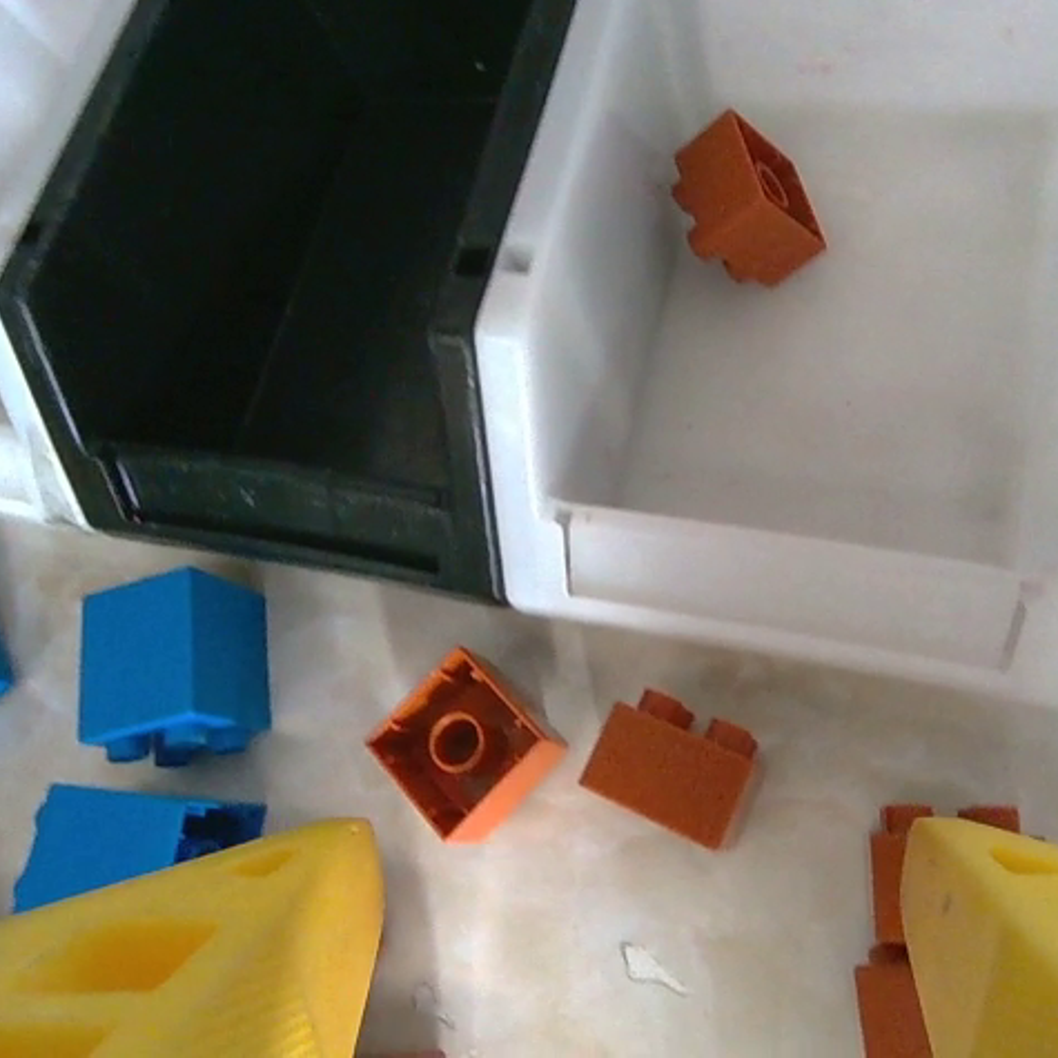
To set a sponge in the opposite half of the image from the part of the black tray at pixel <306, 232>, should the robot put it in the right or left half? right
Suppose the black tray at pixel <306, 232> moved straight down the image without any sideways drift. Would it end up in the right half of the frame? no
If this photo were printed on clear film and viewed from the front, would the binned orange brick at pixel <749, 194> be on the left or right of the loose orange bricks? right
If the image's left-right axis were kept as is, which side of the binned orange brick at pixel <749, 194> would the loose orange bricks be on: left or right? left
